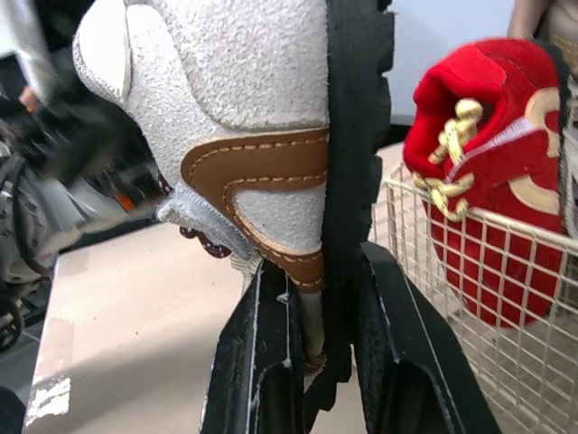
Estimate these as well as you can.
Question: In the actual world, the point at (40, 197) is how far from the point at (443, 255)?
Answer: I get 25.3 cm.

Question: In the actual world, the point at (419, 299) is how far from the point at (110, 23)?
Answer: I get 8.3 cm.

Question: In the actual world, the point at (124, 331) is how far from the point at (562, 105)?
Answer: I get 41.0 cm.

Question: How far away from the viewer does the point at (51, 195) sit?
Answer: It's 21.8 cm away.

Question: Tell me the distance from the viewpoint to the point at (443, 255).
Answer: 20.7 cm or so.

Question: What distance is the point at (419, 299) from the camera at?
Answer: Close to 6.8 cm.

